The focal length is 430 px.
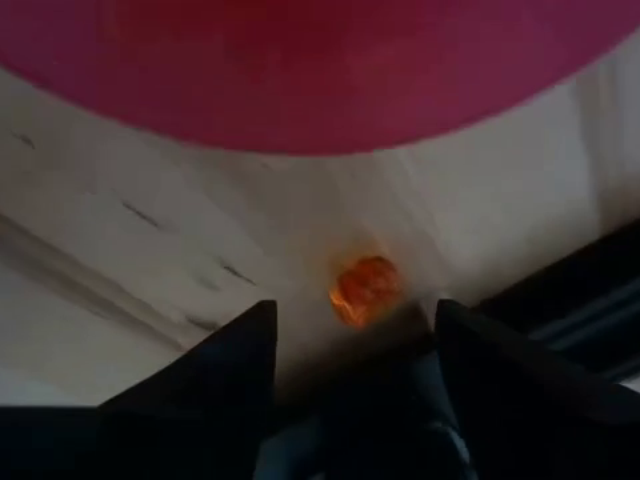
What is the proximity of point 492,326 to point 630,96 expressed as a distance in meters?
0.079

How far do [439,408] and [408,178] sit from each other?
9.1cm

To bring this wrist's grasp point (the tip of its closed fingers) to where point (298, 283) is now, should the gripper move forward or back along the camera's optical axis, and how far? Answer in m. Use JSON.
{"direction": "forward", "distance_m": 0.027}

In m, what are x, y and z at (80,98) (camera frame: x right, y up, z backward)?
(-0.050, 0.030, -0.090)

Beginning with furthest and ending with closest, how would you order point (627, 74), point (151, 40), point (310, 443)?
point (310, 443) > point (627, 74) > point (151, 40)

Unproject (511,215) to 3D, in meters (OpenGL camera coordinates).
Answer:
(0.059, 0.008, -0.135)

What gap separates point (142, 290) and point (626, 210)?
0.157m

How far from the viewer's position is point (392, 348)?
16.5 centimetres

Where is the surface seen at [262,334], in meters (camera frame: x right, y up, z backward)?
(-0.012, -0.019, -0.086)

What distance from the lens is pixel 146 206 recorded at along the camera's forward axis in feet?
0.357

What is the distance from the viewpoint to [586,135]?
4.81 inches

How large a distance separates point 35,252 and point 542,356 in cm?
11.9

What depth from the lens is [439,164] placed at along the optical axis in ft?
0.389

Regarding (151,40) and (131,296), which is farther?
(131,296)

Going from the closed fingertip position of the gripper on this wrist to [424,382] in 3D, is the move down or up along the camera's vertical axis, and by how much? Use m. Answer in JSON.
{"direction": "down", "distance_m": 0.031}

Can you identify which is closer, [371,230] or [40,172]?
[40,172]

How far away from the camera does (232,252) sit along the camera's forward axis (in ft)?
0.407

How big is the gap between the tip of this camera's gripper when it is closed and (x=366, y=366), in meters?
0.063

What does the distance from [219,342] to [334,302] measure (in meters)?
0.065

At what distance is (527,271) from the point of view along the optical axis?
0.154 meters

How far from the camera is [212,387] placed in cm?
6.3

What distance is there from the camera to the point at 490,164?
0.122 m

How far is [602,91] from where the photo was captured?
0.374 feet

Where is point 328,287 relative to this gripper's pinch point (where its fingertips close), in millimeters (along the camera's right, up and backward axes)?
(-6, 4, -31)

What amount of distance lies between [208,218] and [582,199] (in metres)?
0.114

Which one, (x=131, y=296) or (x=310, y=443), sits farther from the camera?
(x=310, y=443)

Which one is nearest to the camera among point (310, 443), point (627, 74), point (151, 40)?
point (151, 40)
